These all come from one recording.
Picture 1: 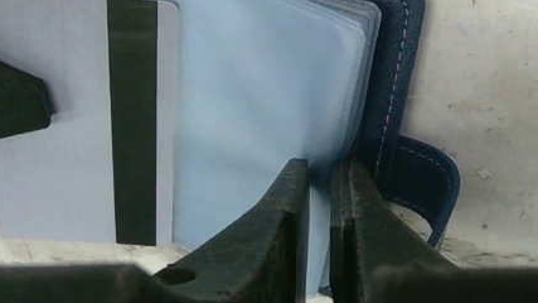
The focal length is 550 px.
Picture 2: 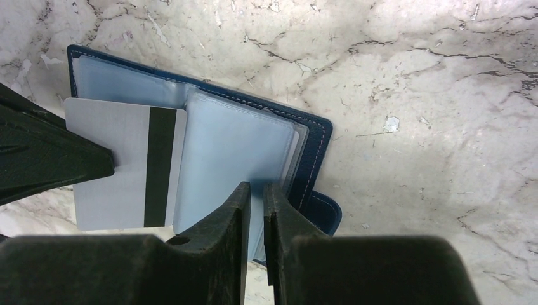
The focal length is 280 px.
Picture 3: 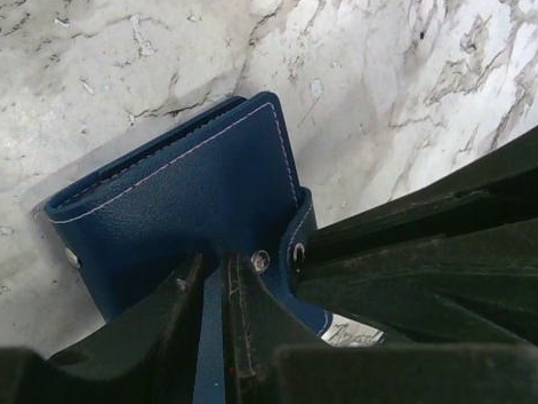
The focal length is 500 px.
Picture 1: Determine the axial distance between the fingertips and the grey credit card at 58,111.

1.6 cm

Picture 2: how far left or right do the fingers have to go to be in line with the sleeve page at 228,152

left by 1.6 cm

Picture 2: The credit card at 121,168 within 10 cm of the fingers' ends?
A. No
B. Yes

B.

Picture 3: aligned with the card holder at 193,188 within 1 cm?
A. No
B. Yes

A.

